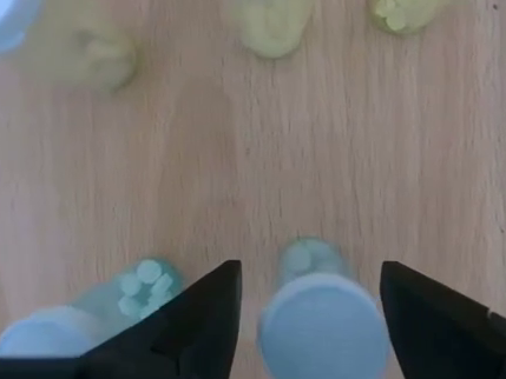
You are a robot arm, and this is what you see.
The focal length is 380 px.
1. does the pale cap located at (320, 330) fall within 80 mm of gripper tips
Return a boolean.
True
